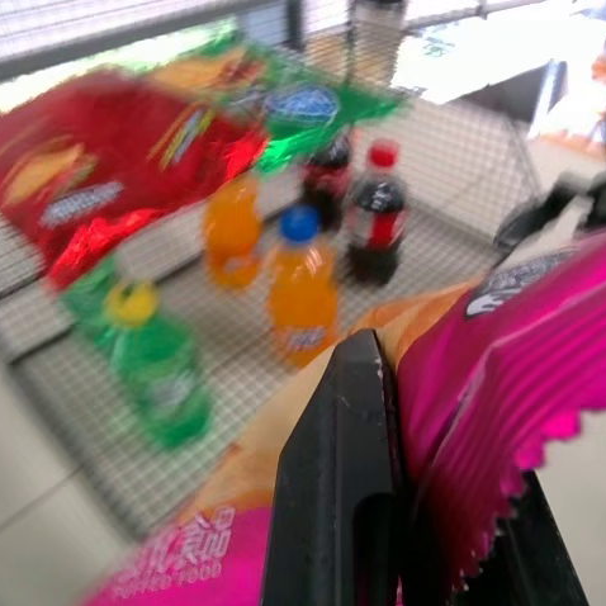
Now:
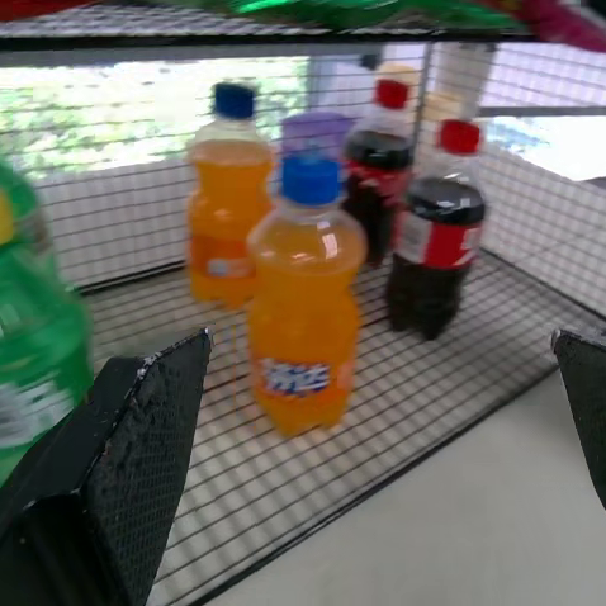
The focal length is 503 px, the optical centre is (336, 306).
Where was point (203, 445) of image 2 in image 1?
[257, 380]
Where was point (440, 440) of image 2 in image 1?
hidden
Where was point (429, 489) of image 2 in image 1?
hidden
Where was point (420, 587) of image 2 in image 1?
hidden
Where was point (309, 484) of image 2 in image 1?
hidden
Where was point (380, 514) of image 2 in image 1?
hidden
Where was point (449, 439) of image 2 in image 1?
hidden
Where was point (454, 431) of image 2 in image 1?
hidden
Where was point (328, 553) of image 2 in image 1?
hidden
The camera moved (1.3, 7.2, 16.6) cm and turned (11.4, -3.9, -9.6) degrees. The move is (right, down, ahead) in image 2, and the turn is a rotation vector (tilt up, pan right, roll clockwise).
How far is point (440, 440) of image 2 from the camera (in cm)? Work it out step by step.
Same point in image 1: hidden, so can't triangulate
Depth: about 30.2 cm
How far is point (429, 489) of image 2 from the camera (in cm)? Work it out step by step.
Same point in image 1: hidden, so can't triangulate
Depth: about 27.3 cm
